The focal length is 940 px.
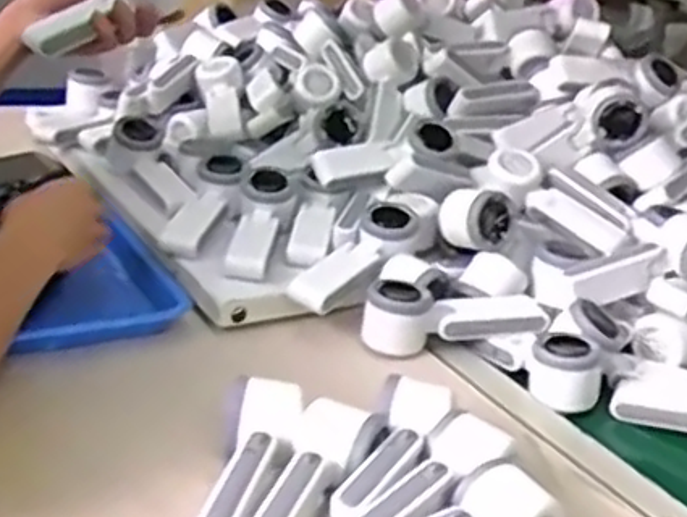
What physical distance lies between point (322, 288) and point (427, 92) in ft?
1.269

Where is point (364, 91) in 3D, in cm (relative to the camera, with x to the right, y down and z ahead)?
(2.6, -20.4, 114.2)

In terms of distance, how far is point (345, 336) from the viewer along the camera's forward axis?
2.914ft

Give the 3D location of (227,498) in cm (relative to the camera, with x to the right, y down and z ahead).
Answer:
(-7.3, 15.0, 58.7)

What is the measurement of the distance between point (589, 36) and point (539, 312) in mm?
443

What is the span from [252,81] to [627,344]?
1.917 ft

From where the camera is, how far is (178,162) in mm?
1066

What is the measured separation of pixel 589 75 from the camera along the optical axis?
44.71 inches

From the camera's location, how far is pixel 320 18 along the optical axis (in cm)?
127.3

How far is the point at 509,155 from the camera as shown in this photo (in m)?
1.012

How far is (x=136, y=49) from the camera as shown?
133.3 centimetres

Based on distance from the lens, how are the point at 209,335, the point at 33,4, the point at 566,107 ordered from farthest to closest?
the point at 566,107, the point at 33,4, the point at 209,335

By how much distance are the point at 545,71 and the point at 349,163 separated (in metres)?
0.292

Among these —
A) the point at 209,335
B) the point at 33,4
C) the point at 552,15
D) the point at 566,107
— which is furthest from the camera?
the point at 552,15

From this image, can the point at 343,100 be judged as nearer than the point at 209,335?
No

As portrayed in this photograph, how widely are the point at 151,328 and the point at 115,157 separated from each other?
0.331 m

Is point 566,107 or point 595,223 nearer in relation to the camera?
point 595,223

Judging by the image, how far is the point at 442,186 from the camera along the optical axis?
39.19 inches

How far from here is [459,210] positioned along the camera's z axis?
945mm

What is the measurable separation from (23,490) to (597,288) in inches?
21.49

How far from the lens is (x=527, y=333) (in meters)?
0.863

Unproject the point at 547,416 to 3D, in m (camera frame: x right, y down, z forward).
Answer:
(0.172, 0.133, 0.804)

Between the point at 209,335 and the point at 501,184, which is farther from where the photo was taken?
the point at 501,184
